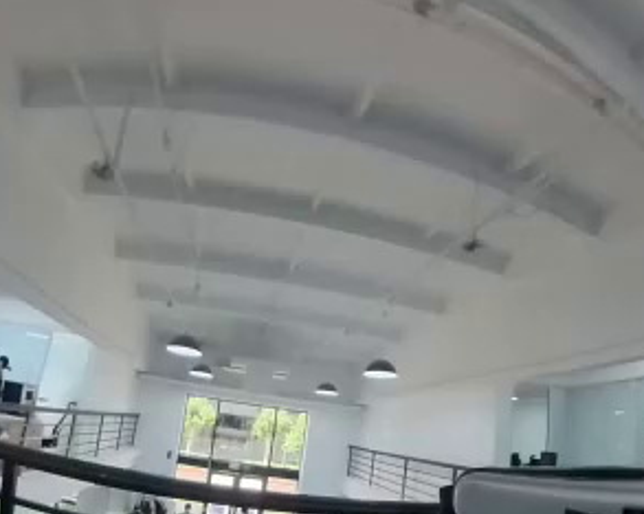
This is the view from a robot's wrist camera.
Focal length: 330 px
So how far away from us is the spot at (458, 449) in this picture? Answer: approximately 463.3 cm
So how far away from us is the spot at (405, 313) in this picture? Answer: approximately 607.0 cm
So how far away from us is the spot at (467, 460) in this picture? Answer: approximately 438.0 cm
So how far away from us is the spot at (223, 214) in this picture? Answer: approximately 419.9 cm
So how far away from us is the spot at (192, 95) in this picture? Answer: approximately 251.8 cm
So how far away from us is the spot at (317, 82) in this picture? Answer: approximately 256.2 cm
